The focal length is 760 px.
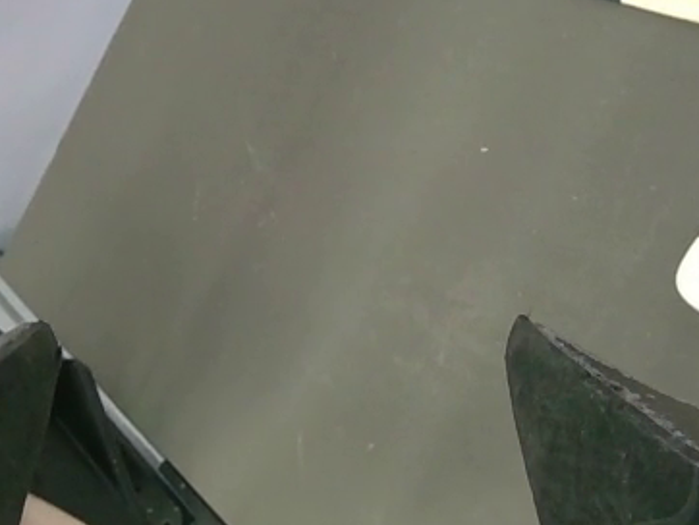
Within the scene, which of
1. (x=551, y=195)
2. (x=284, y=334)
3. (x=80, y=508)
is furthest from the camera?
(x=284, y=334)

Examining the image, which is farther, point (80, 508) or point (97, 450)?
point (97, 450)

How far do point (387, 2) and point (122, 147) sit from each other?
266 mm

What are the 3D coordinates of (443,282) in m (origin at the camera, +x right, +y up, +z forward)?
(0.053, -0.011, 0.444)

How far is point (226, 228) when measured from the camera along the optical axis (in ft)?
1.803

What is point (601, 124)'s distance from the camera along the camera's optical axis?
412 millimetres

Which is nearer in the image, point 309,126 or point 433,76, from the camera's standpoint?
point 433,76

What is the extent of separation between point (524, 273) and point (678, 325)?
8.2cm

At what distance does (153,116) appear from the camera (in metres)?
0.624

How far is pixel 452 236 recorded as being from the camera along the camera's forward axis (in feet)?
1.467

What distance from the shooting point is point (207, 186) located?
1.869ft

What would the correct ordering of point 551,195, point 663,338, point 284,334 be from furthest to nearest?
point 284,334 → point 551,195 → point 663,338

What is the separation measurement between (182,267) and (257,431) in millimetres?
144

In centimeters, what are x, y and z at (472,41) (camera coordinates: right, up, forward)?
(7.5, 13.7, 46.9)

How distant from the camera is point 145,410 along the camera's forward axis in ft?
1.817

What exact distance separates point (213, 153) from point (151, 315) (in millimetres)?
133

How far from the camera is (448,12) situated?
1.584ft

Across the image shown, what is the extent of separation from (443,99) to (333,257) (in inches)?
4.78

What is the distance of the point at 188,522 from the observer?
505mm

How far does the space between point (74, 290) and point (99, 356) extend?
7.1 centimetres

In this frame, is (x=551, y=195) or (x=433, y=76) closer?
(x=551, y=195)

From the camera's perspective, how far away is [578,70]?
427 millimetres

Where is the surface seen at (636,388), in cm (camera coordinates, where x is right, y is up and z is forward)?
(4.1, -1.8, 11.2)
